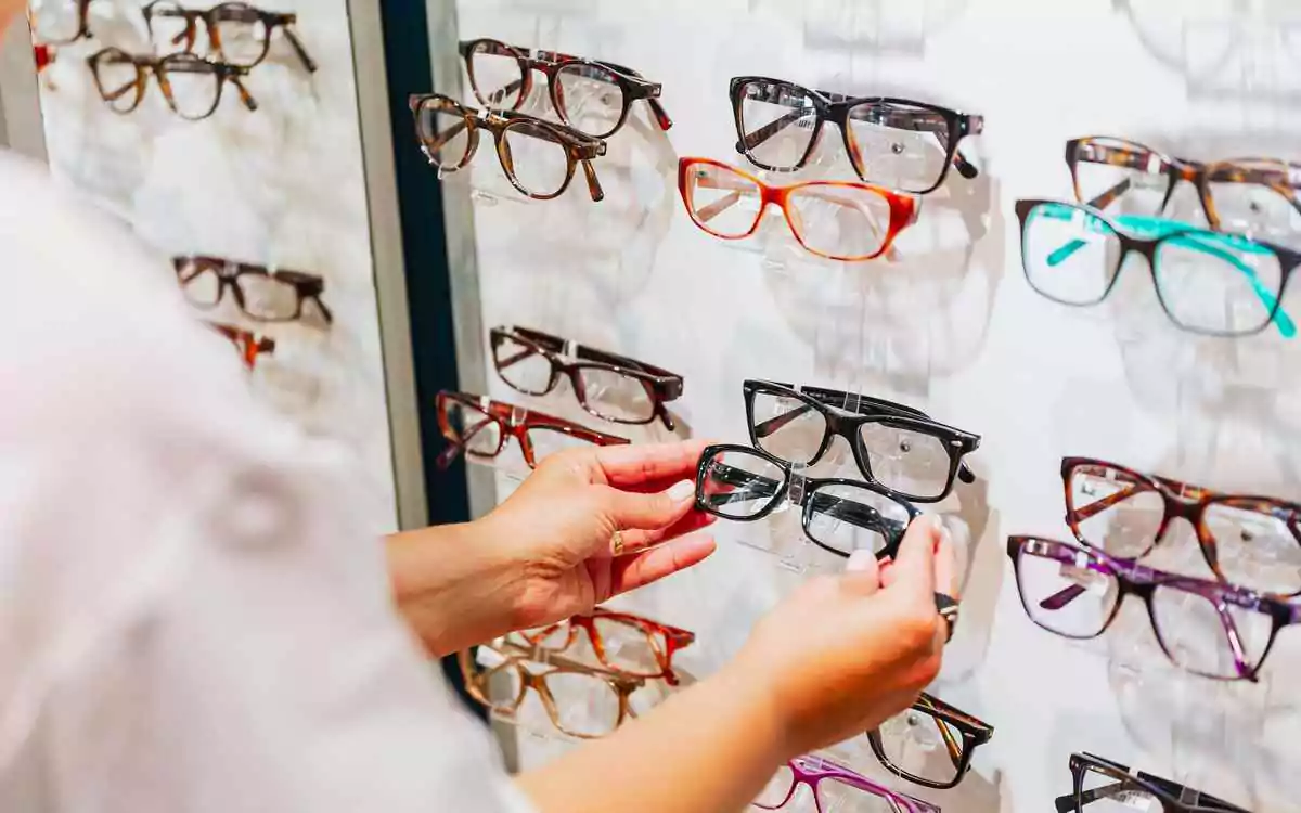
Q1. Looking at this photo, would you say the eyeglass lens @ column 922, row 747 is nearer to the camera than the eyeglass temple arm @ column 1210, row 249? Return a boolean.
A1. False

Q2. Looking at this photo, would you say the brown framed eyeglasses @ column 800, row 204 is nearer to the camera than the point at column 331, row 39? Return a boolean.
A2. True

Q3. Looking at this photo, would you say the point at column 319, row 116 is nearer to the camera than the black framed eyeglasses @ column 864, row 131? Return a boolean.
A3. False

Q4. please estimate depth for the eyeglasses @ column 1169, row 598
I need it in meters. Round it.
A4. Its depth is about 1.01 m.

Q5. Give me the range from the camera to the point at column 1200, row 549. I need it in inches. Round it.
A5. 39 in, roughly.

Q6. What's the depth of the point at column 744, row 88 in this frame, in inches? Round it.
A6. Looks like 41 in.

